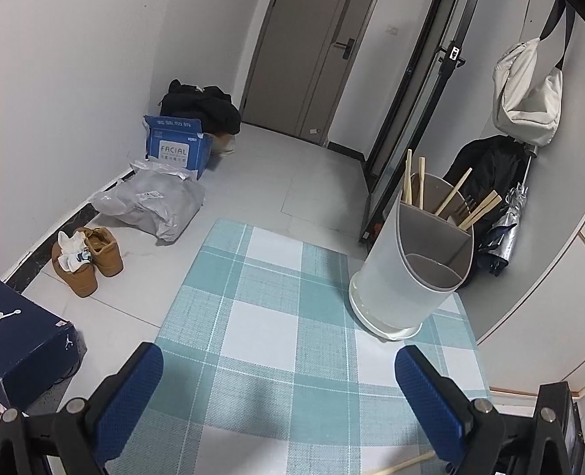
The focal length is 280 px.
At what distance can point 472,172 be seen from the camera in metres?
0.520

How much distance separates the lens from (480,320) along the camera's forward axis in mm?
530

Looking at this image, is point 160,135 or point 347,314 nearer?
point 347,314

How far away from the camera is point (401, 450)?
0.646 ft

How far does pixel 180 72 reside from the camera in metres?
1.151

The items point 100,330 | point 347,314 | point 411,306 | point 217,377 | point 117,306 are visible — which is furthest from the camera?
point 117,306

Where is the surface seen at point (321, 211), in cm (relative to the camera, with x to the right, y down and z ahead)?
(14.6, -13.4, 140.6)

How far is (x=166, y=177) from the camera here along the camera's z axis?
3.251ft

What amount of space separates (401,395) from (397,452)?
0.068 metres

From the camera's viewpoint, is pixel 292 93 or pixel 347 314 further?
pixel 292 93

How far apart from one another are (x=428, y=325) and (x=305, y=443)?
10.09 inches

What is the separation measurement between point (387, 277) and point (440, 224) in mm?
88

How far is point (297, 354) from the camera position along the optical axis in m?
0.256

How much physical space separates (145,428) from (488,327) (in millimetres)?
669

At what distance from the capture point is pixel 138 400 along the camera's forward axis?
2.81 inches

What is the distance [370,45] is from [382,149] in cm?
93.2

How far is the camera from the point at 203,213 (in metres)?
1.078

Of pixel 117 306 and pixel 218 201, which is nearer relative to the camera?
pixel 117 306

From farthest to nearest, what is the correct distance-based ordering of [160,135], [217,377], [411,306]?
1. [160,135]
2. [411,306]
3. [217,377]

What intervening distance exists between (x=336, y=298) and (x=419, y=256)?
12.1 cm

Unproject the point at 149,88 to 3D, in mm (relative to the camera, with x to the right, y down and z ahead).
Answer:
(-595, -665, 947)

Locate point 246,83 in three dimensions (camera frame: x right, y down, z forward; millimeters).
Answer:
(-373, -1366, 2129)

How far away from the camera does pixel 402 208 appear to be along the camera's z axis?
26.9 cm
